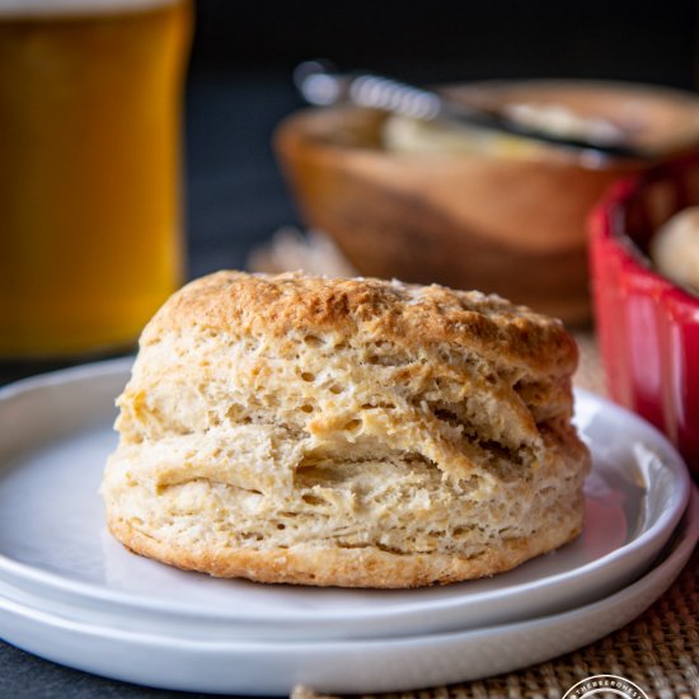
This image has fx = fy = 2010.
[request] What is the maximum extent of the sourdough biscuit near (346, 432)?
[1] 0.7 centimeters
[2] 7.1 centimeters
[3] 3.3 centimeters
[4] 1.5 centimeters
[reply] [2] 7.1 centimeters
